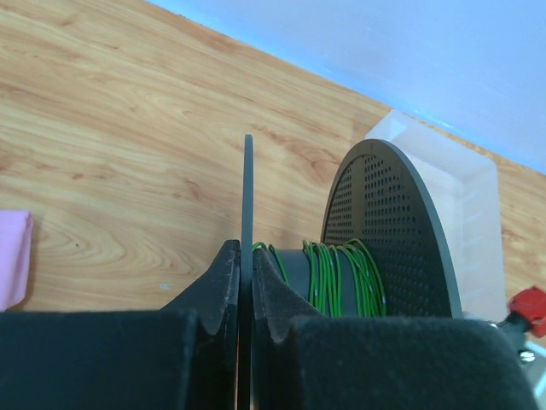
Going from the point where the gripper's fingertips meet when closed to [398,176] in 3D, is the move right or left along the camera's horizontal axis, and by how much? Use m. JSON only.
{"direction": "right", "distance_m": 0.063}

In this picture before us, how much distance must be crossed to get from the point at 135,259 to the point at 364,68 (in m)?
0.406

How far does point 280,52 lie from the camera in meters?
0.520

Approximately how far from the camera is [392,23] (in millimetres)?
469

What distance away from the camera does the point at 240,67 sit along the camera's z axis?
1.589 ft

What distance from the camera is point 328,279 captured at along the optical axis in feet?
0.547

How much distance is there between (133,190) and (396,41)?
1.254 ft

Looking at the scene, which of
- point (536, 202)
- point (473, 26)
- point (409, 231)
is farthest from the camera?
point (536, 202)

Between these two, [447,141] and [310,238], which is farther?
[447,141]

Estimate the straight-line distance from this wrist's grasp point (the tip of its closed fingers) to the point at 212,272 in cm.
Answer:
4.0

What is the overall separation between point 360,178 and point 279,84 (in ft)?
1.117

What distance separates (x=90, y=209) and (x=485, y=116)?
1.855ft

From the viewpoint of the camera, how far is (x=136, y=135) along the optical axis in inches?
15.17

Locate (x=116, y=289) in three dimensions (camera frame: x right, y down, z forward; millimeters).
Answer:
(-140, 76, 317)

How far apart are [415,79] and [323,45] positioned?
5.56 inches

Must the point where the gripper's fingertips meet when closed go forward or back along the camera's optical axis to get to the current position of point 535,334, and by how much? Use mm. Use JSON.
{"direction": "forward", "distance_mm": 50}

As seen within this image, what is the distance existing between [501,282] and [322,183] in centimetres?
22.9

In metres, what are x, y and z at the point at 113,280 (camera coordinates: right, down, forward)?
(-0.143, 0.068, 0.319)

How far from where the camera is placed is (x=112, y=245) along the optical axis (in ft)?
1.085

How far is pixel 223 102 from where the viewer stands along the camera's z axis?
1.473ft

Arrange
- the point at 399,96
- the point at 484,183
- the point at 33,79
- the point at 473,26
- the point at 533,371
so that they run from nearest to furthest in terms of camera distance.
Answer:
the point at 533,371
the point at 33,79
the point at 473,26
the point at 484,183
the point at 399,96

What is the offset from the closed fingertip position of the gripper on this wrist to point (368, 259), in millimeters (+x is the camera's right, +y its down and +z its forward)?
(55, 5, 27)

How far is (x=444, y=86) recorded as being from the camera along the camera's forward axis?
540 mm

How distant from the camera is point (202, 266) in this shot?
357mm

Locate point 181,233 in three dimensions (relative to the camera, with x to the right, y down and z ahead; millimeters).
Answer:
(-92, 29, 362)

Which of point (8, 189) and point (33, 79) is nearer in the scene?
point (8, 189)
